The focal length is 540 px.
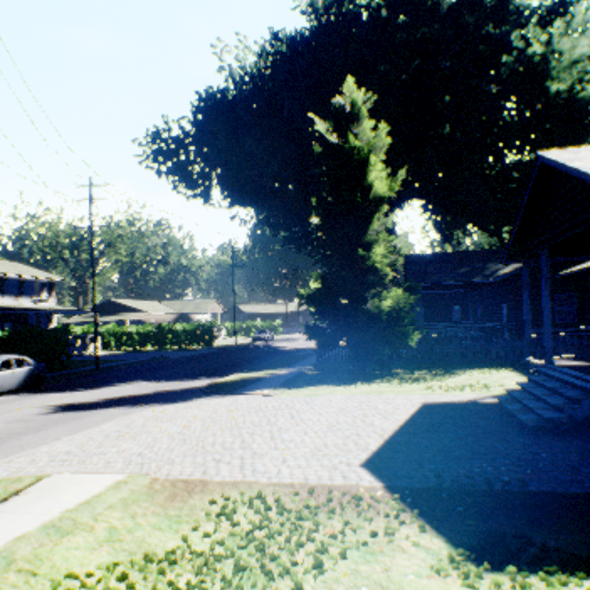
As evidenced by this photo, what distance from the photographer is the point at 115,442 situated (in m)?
11.8

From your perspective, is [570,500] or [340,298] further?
[340,298]

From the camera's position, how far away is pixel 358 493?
26.5 feet

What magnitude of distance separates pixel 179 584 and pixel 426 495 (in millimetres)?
3857

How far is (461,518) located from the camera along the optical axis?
709 centimetres

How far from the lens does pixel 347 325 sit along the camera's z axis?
2466 centimetres

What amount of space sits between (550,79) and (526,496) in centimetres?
4007

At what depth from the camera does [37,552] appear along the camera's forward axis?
6187mm

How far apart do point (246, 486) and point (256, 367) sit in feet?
70.9

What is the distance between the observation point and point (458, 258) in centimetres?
3462

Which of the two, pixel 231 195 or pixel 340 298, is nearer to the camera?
pixel 340 298

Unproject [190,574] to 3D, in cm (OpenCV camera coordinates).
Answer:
(-113, 301, 560)

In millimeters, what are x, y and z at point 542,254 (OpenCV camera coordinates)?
(7306, -1153, 16570)

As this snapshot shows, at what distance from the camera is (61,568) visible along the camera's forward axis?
18.8 ft

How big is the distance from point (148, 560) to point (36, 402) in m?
15.6

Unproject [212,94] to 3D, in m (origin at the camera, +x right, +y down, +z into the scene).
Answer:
(-7.46, -17.66, 48.28)

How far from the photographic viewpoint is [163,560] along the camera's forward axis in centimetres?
589

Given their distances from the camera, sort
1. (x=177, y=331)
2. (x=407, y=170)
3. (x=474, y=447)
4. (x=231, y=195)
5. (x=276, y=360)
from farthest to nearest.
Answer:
(x=177, y=331)
(x=231, y=195)
(x=407, y=170)
(x=276, y=360)
(x=474, y=447)

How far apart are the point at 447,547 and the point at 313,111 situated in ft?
146

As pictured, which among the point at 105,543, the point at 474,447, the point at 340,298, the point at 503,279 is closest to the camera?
the point at 105,543

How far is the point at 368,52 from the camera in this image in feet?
137

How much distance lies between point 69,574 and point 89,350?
51399mm

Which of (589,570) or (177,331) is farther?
(177,331)
